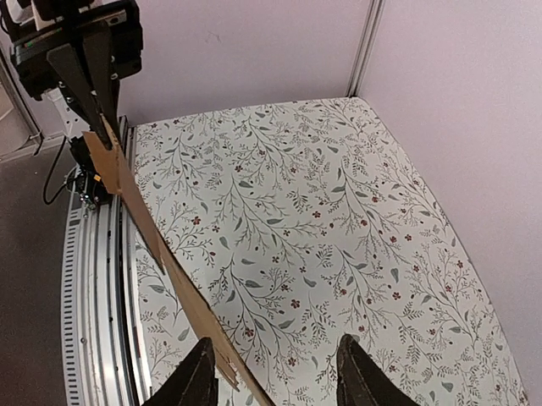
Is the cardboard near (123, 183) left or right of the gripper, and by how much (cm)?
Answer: 9.6 to the left
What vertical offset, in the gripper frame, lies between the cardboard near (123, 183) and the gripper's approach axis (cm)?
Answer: 2.7 up
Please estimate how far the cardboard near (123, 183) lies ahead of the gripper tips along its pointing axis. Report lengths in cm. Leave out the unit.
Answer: 9.5
